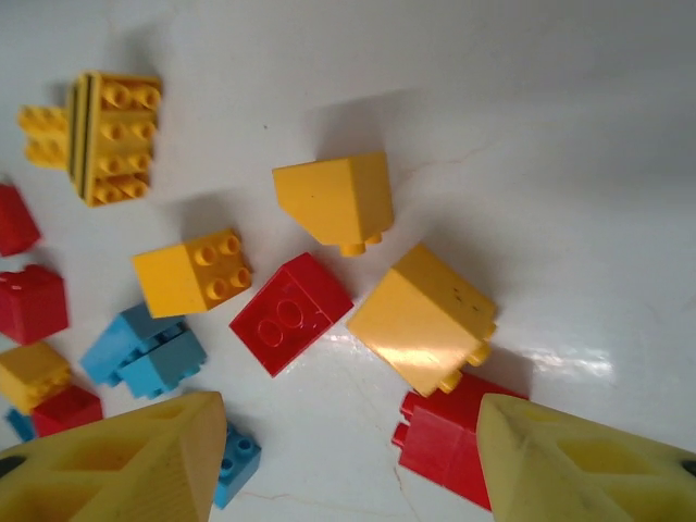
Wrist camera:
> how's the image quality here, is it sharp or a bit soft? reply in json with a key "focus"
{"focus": "a bit soft"}
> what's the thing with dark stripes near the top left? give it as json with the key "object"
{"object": "yellow toy building bricks"}
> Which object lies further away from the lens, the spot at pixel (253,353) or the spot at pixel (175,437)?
the spot at pixel (253,353)
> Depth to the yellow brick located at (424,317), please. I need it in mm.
141 mm
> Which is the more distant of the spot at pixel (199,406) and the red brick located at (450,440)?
the red brick located at (450,440)
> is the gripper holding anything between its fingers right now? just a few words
no, nothing between them
